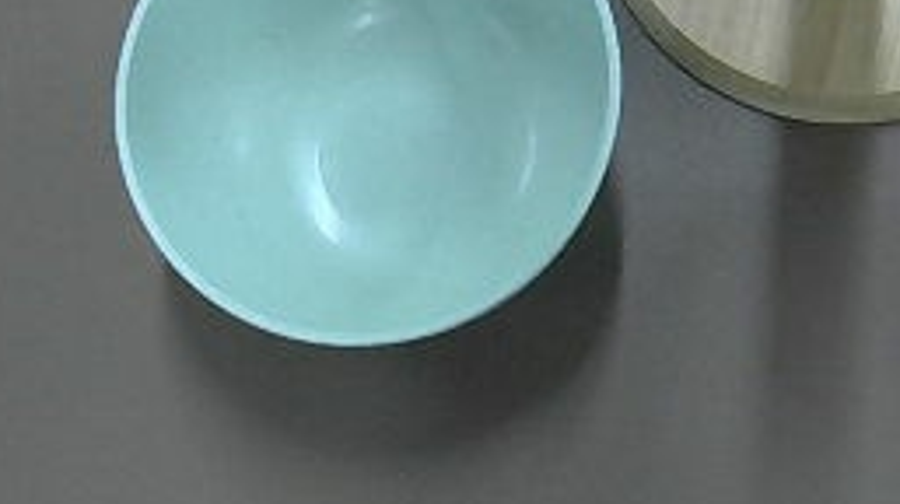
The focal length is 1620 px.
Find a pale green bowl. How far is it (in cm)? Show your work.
Pixel: (369, 75)
Opposite edges: (117, 96), (618, 96)
Size in pixels = 618 - 117 = 501 px
Physical size ≈ 13.3 cm
Distance = focal length · physical size / size in pixels = 1620 · 13.3 / 501 = 43.0 cm
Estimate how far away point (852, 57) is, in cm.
45.3
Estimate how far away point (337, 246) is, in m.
0.465
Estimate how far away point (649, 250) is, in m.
0.464
